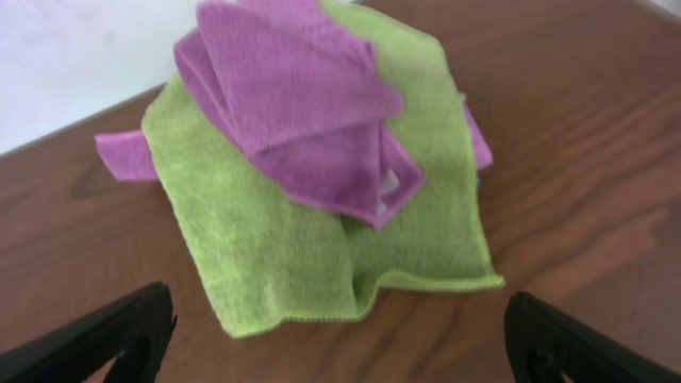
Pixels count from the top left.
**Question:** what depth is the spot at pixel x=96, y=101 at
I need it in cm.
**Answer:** 36.6 centimeters.

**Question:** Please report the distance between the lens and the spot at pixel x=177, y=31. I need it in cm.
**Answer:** 34.9 centimeters.

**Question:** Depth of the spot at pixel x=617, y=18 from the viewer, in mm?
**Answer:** 312 millimeters.

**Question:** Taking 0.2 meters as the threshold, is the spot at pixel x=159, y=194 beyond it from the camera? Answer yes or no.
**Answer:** Yes.

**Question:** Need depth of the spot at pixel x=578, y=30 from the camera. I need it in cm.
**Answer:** 31.3 centimeters.

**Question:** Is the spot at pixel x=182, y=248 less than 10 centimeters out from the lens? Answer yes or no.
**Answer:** No.

